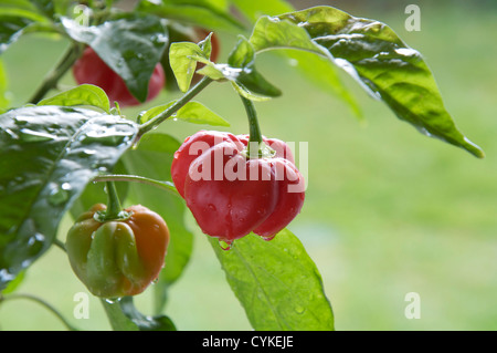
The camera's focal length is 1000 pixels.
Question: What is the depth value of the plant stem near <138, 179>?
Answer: around 12.7 inches

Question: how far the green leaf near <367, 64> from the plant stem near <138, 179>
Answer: around 3.2 inches

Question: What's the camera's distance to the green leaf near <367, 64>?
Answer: around 12.0 inches

